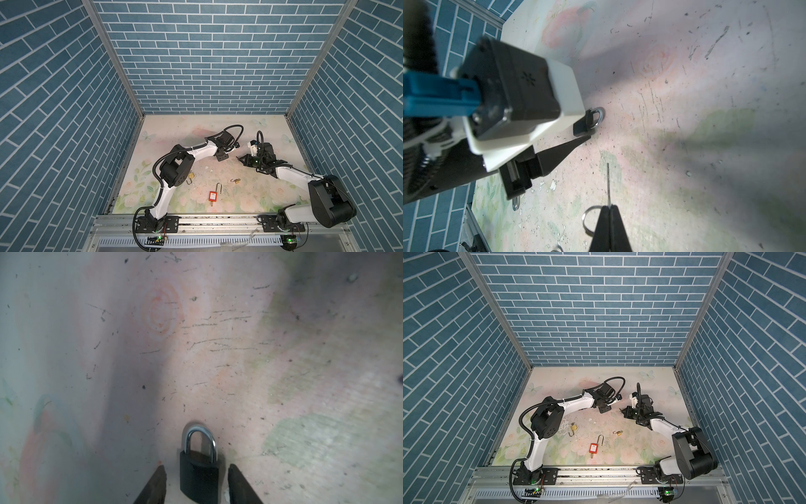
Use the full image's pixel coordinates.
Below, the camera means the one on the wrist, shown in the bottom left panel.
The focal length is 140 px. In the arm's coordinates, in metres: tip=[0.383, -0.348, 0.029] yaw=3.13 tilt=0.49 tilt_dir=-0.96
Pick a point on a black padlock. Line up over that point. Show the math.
Black padlock: pixel (199, 472)
Where the gripper would land: (196, 468)
Gap right in the picture ≈ 0.001 m
Gap up in the picture ≈ -0.003 m
Picture right, in the arm's axes = (cos(yaw), sin(yaw)) = (cos(3.13), sin(3.13)) = (-1.000, 0.012)
Picture up, in the arm's axes = (-sin(yaw), cos(yaw)) = (-0.012, -1.000)
Move = gap right × picture right + gap up × picture up = 0.001 × (-1.000, 0.012) + (-0.003) × (-0.012, -1.000) = (-0.001, 0.003) m
Goal = tip + move = (0.383, -0.348) + (-0.001, 0.003) = (0.382, -0.345) m
Length of the move = √((-0.001)² + 0.003²) = 0.003 m
Lined up already (within 0.02 m)? 0.003 < 0.02, so yes
